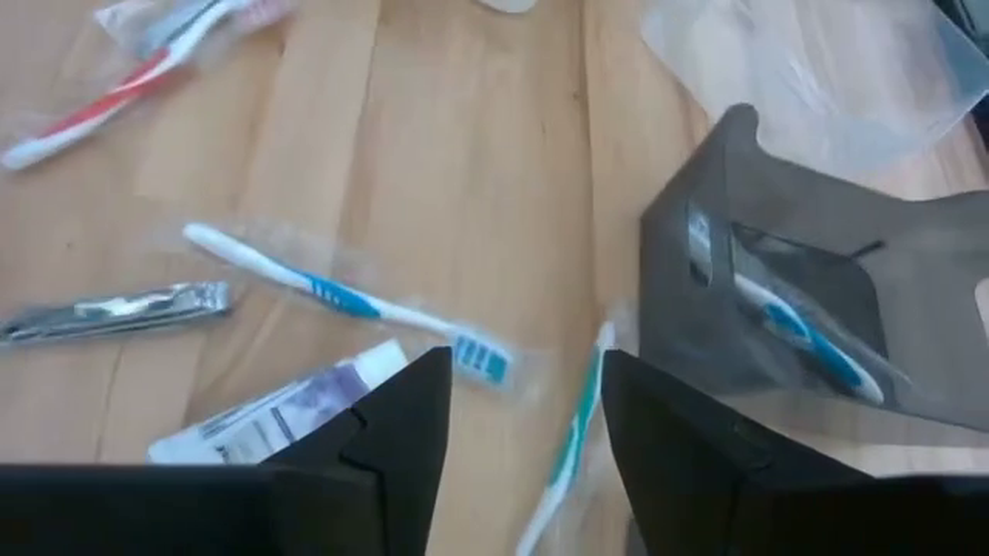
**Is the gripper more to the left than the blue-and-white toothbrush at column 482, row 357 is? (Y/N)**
N

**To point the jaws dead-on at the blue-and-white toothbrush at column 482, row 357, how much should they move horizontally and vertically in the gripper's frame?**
left 1.4 cm, then down 5.8 cm

